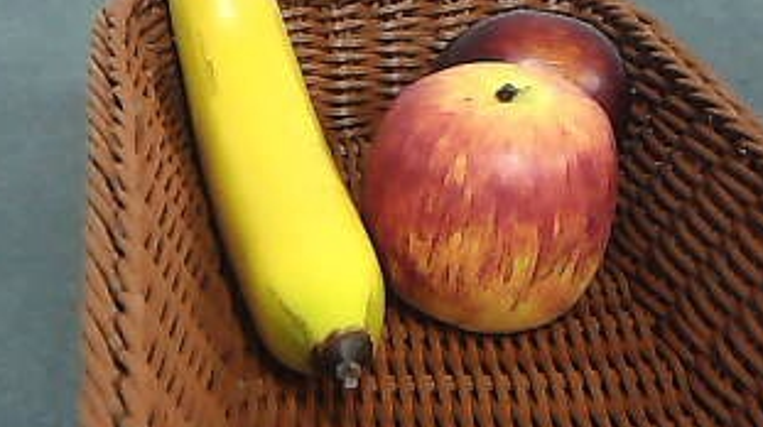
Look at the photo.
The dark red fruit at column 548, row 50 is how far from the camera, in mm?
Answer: 352 mm
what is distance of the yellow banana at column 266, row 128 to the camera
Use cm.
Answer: 33.2 cm
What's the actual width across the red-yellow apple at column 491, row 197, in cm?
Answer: 6.8 cm
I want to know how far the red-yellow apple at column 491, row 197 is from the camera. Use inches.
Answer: 11.4 in
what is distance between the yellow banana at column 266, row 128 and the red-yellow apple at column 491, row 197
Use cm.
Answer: 7.4 cm
